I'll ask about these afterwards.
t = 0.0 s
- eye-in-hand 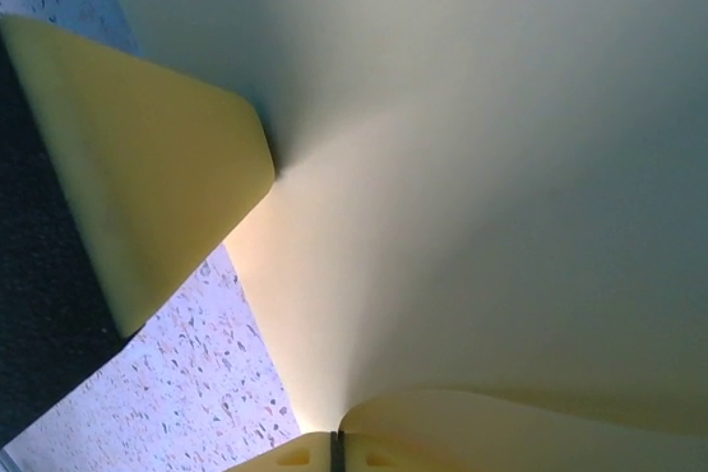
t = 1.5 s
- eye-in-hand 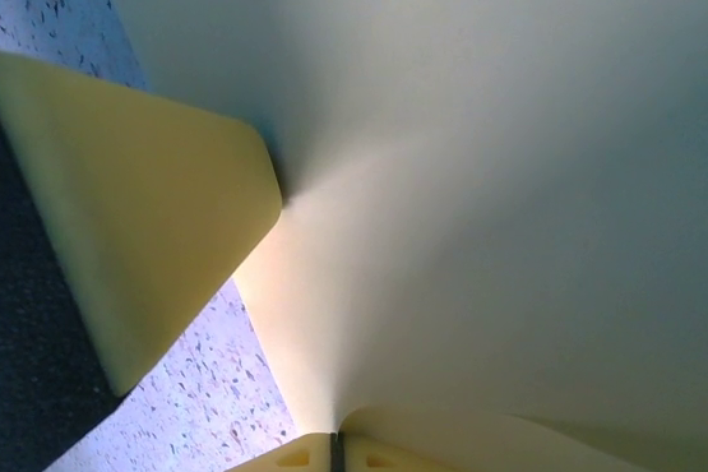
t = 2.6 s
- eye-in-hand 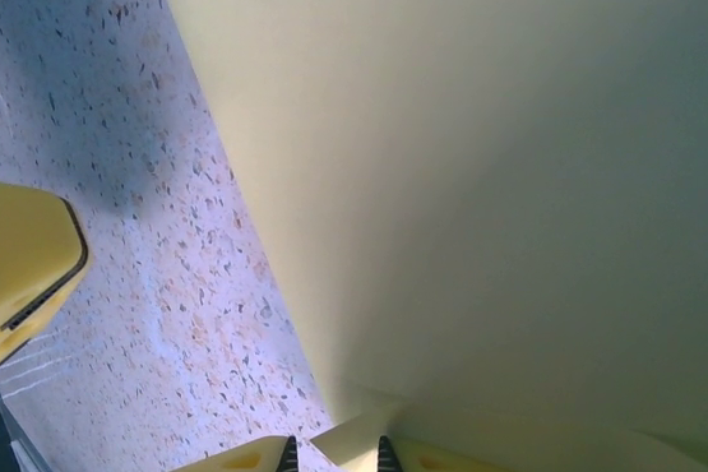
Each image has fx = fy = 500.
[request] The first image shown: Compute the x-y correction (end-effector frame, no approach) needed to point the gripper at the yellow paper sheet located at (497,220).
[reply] 0.019 m to the right, 0.051 m up
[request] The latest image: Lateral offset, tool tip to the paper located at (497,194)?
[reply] 0.019 m to the right
